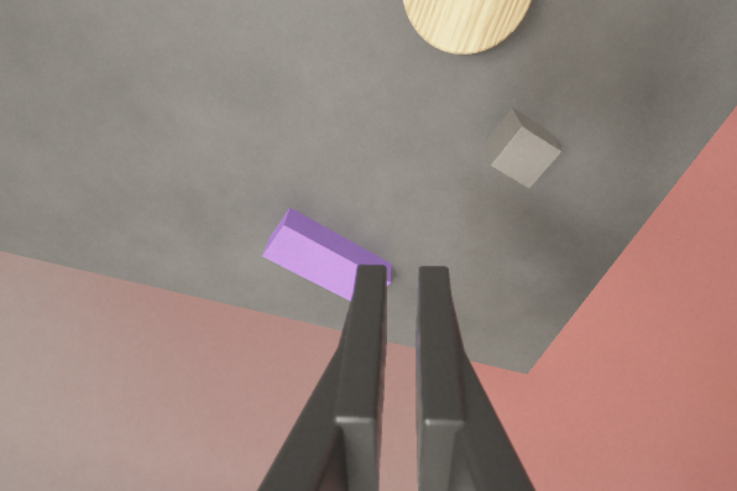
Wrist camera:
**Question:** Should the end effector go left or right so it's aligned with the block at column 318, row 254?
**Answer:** left

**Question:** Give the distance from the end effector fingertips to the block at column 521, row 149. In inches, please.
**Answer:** approximately 6.2 in

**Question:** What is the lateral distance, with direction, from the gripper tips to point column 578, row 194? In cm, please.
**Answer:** right 10.7 cm

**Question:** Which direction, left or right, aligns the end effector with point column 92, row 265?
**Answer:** left

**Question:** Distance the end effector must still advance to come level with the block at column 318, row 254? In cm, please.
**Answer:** approximately 15.2 cm

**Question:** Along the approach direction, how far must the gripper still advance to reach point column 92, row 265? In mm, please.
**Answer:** approximately 171 mm

